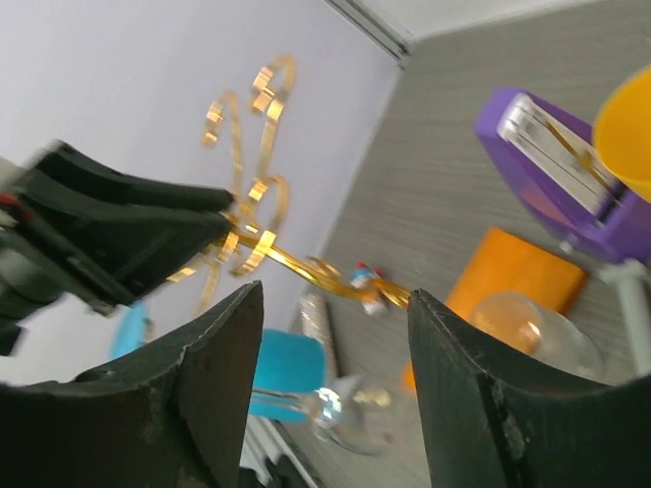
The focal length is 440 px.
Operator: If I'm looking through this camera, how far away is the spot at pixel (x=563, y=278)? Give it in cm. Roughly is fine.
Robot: 41
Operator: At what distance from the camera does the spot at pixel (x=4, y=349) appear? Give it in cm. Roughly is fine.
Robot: 30
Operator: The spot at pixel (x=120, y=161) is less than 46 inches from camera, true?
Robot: yep
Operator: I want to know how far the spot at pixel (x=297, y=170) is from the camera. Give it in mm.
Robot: 829
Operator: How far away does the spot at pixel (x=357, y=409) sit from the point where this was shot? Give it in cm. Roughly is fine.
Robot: 57
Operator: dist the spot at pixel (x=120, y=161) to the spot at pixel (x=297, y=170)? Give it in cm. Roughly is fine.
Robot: 30
